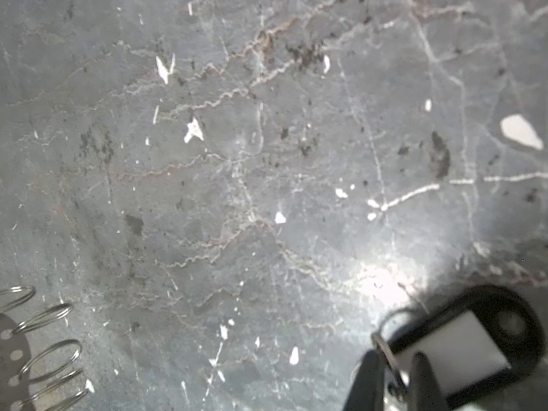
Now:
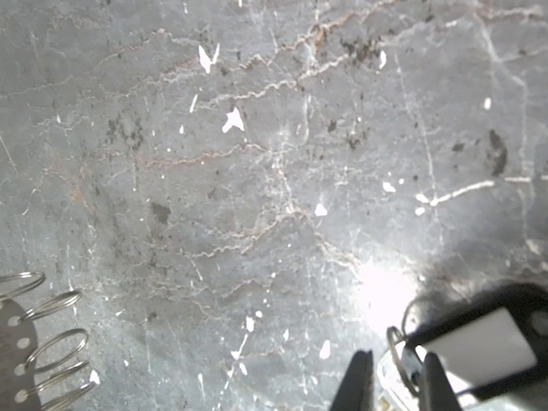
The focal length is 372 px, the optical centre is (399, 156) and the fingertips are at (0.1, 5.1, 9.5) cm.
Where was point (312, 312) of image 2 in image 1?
[280, 320]
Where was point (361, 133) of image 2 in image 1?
[311, 140]
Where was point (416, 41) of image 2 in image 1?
[357, 44]
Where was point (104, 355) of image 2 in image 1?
[96, 364]
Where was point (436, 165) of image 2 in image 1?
[384, 170]
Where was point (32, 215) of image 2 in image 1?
[21, 229]
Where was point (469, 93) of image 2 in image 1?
[410, 95]
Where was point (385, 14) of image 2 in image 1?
[326, 17]
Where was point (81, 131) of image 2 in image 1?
[57, 146]
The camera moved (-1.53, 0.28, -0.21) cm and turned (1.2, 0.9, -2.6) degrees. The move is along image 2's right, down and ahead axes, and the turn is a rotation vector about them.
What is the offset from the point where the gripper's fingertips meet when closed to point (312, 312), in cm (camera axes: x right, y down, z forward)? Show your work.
In image 1: (280, 320)
Lens distortion: small
With the camera's turn undone = (280, 320) rotated by (-1.2, -0.9, 2.6) degrees = (265, 324)
Parallax in x = 265 - 312 = -47 px
Pixels from centre = 265 - 399 = -134 px
Depth = (focal length * move right - pixels from centre * move ahead) / parallax = (372 * (-1.53) - (-134) * (-0.21)) / (-47) = (-569.16 - 28.14) / (-47) = -597.3 / (-47) = 12.7 cm
Right of the camera ~ -2.9 cm
Down from the camera ~ 5.0 cm
From the fingertips = (right, down, depth) - fingertips = (-2.9, 5.0, 12.7) - (0.1, 5.1, 9.5) = (-3.0, -0.1, 3.2) cm
Between the fingers? no
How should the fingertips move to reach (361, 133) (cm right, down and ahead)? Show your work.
In image 1: (311, 140)
Lens distortion: small
With the camera's turn undone = (311, 140) rotated by (-1.2, -0.9, 2.6) degrees = (306, 144)
Parallax in x = 306 - 361 = -55 px
Pixels from centre = 306 - 399 = -93 px
Depth = (focal length * move right - pixels from centre * move ahead) / parallax = (372 * (-1.53) - (-93) * (-0.21)) / (-55) = (-569.16 - 19.53) / (-55) = -588.69 / (-55) = 10.7 cm
Right of the camera = (x - centre x) * depth / focal length = (361 - 399) * 10.7 / 372 = -1.1 cm
Down from the camera = (y - centre y) * depth / focal length = (133 - 156) * 10.7 / 372 = -0.7 cm
From the fingertips = (right, down, depth) - fingertips = (-1.1, -0.7, 10.7) - (0.1, 5.1, 9.5) = (-1.2, -5.8, 1.2) cm
Between the fingers? no
